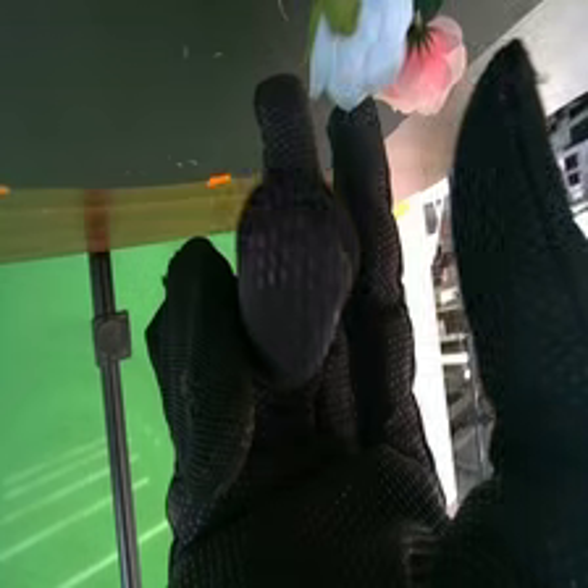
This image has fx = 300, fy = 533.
The camera's distance to pixel (x=187, y=61) comes out to 0.151 meters.
Looking at pixel (x=135, y=213) and pixel (x=56, y=455), what sits nearer the lens is pixel (x=135, y=213).
From the camera's viewpoint, the closer of pixel (x=69, y=30) and pixel (x=213, y=74) is pixel (x=69, y=30).
Pixel (x=30, y=423) sits 0.921 meters from the camera.
Pixel (x=150, y=405) sits 1.129 meters from the camera.
From pixel (x=213, y=74) to pixel (x=135, y=213) it is 0.165 meters.
